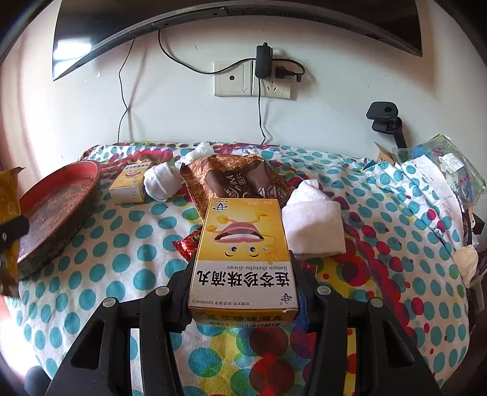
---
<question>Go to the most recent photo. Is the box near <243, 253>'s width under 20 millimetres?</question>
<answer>no</answer>
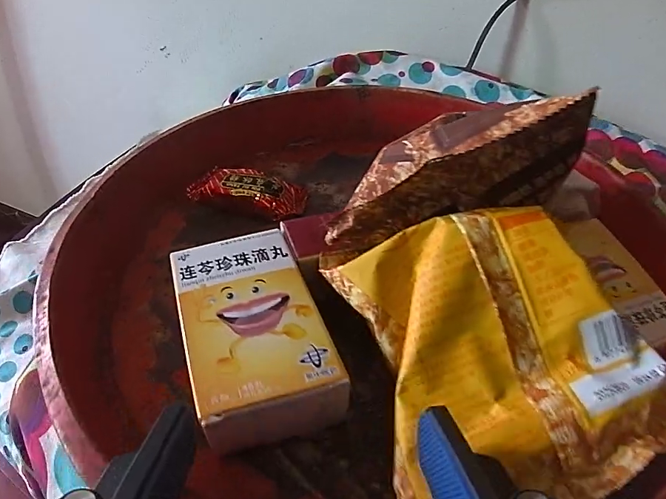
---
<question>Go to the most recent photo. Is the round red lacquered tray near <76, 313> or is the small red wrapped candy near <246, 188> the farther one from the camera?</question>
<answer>The small red wrapped candy is the farther one.</answer>
